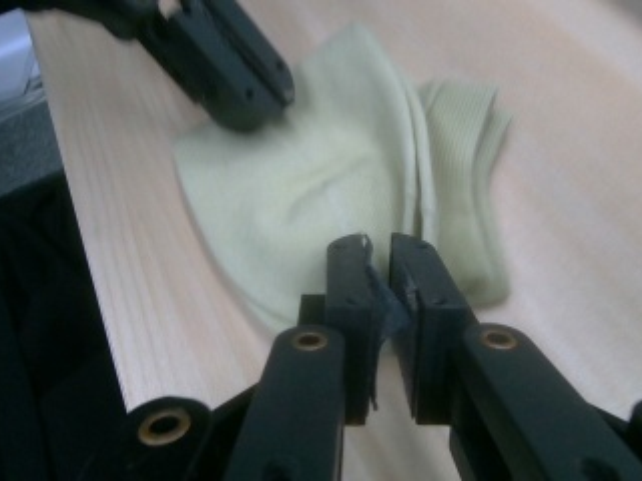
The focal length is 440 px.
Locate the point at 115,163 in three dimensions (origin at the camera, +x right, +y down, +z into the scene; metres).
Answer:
(-0.078, -0.029, 0.167)

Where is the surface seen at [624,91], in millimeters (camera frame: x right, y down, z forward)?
(104, -51, 145)

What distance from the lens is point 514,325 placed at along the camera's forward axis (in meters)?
0.12

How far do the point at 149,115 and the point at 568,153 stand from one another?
155mm

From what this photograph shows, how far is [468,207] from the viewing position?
0.13m

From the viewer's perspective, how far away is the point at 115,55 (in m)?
0.20

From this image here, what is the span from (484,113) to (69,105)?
16.7 cm

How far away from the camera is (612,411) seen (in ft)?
0.34

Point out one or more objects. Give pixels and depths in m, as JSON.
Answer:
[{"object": "pale yellow-green sock", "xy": [334, 171], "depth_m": 0.144}]

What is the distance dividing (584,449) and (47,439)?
0.24 m

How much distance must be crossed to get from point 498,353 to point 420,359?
14mm

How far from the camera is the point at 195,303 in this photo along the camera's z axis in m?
0.14

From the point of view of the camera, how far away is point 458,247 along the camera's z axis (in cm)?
11.5

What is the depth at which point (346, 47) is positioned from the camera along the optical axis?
0.517ft

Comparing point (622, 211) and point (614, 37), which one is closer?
point (622, 211)

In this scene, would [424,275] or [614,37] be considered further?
[614,37]

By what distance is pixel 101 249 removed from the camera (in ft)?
0.49

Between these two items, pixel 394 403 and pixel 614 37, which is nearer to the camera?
pixel 394 403
